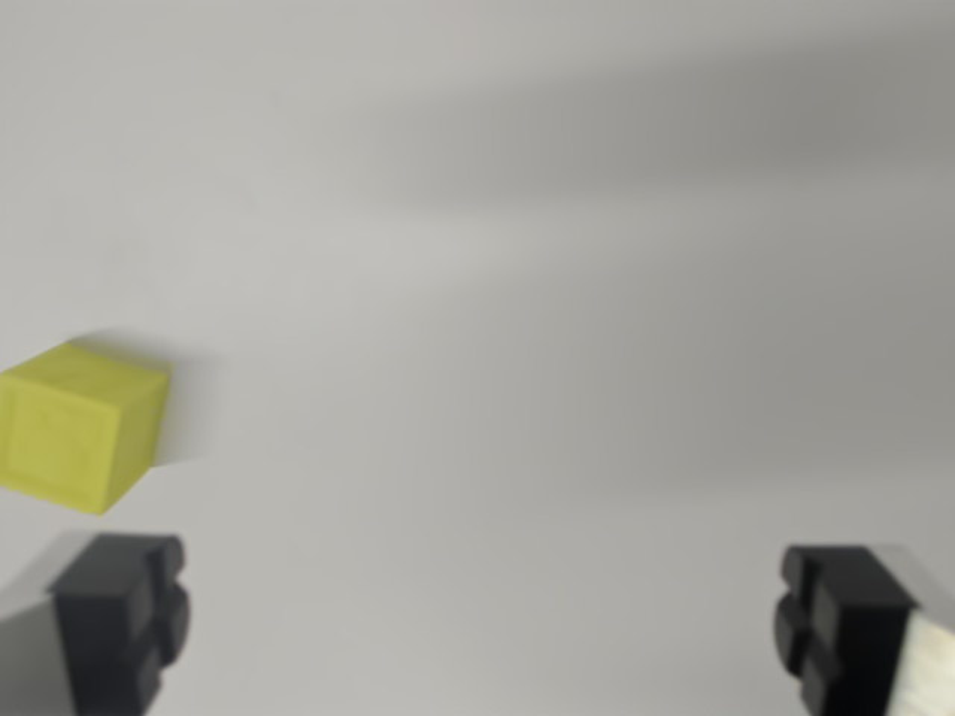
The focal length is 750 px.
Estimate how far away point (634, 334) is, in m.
0.362
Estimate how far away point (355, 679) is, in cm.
41.1
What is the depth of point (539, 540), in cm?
39.0
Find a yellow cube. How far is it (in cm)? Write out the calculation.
Position in the image: (81, 410)
Edges: (53, 501), (95, 353)
Apparent size = √((95 - 53)² + (501 - 353)²) = 154 px
True size ≈ 7.2 cm
Distance = focal length × true size / apparent size = 750 × 7.2 / 154 = 35.1 cm
